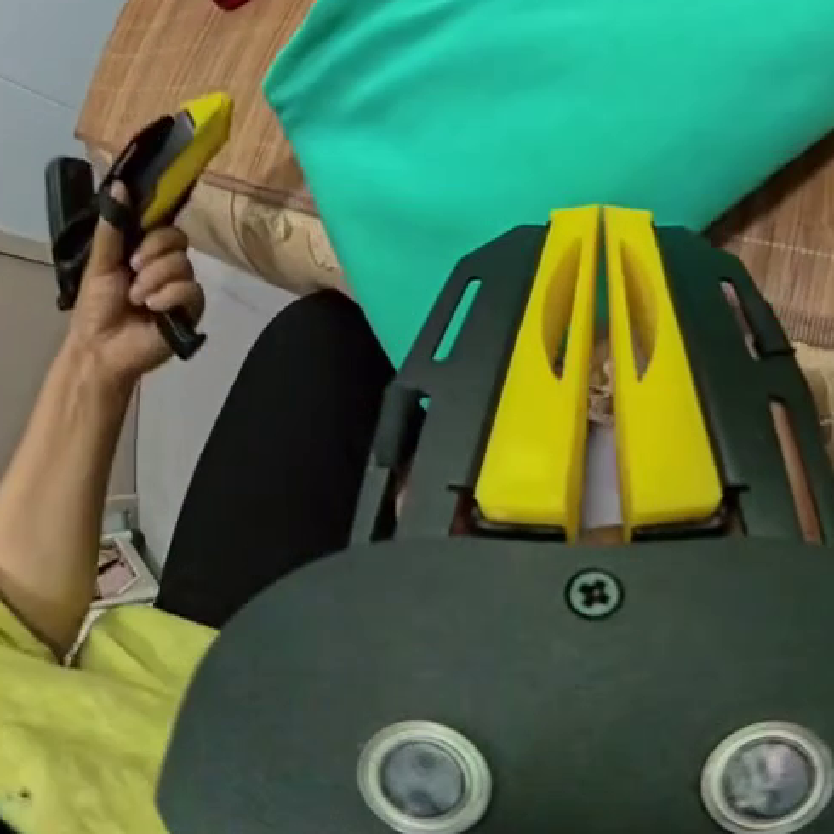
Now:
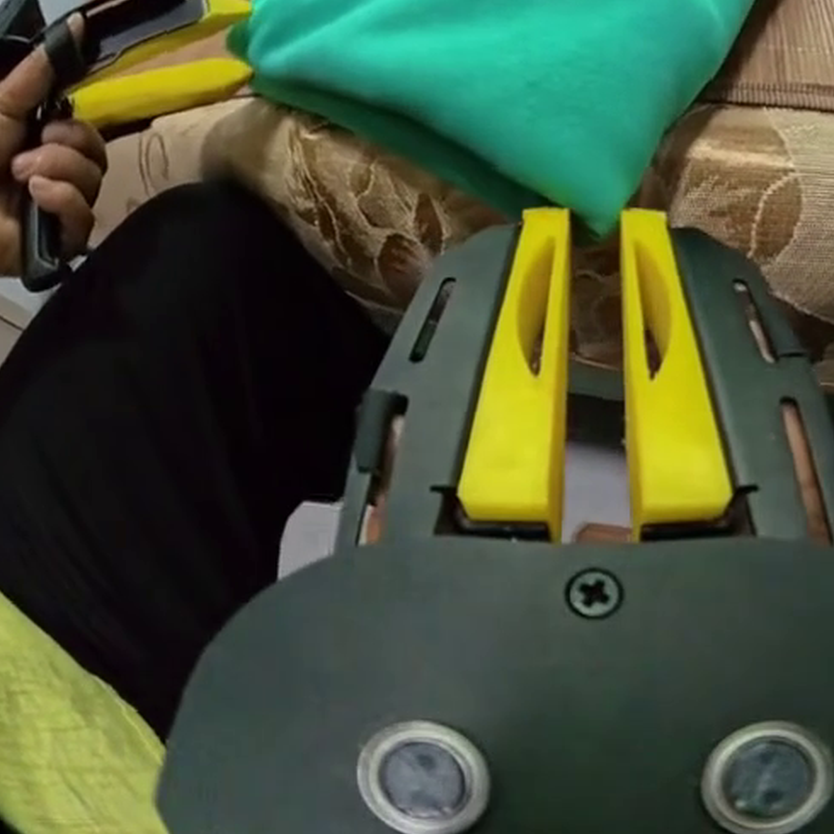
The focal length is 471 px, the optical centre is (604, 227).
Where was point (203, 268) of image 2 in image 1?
[341, 397]
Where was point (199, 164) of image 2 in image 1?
[303, 273]
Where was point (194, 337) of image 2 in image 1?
[350, 454]
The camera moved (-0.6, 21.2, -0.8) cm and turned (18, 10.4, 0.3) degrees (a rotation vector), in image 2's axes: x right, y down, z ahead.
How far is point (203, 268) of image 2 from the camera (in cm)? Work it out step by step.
In image 1: (341, 397)
Lens distortion: too large to triangulate
Depth by eye ~ 25.1 cm
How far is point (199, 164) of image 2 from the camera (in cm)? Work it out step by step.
In image 1: (303, 273)
Lens distortion: too large to triangulate
Depth by eye ~ 31.5 cm
